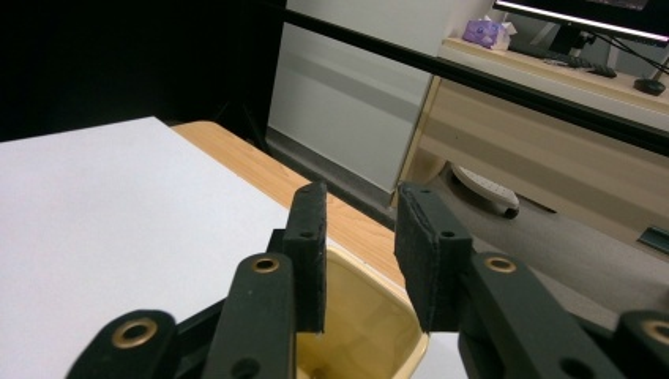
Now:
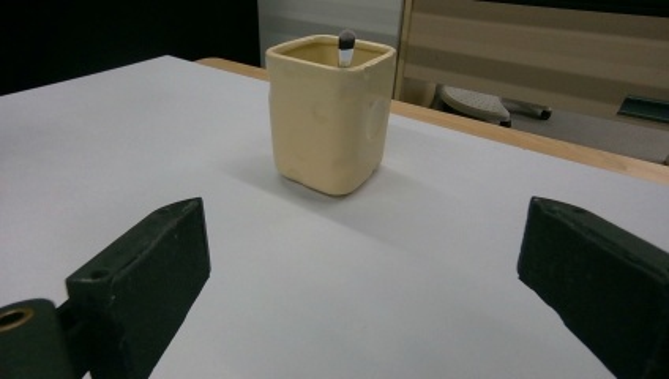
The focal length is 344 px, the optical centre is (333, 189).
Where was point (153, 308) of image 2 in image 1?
on the gripper
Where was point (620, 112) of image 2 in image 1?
[639, 240]
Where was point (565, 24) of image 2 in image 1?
[597, 138]
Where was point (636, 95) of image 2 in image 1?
[658, 226]
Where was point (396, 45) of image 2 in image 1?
[417, 115]
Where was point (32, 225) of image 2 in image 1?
out of view
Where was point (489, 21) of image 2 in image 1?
[518, 115]
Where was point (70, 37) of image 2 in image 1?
[69, 49]
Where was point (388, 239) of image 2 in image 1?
out of view
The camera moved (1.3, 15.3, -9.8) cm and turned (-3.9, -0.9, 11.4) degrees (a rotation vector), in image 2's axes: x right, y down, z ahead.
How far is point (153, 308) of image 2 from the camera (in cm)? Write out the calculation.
Same point in image 1: it moves with the camera, so can't triangulate
Depth ≈ 6.6 cm
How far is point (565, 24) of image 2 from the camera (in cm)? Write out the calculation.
Same point in image 1: (597, 138)
Lens distortion: small
Corrected for the turn = (597, 138) rotated by (3.9, 0.9, -11.4) degrees = (592, 60)
Parallax in y = 60 - 24 = 36 px
Pixels from centre = 60 - 189 = -129 px
Depth = (focal length × move down - pixels from centre × move ahead) / parallax = (344 × 15.3 - (-129) × (-9.8)) / 36 = (5263.2 - 1264.2) / 36 = 3999 / 36 = 111.1 cm
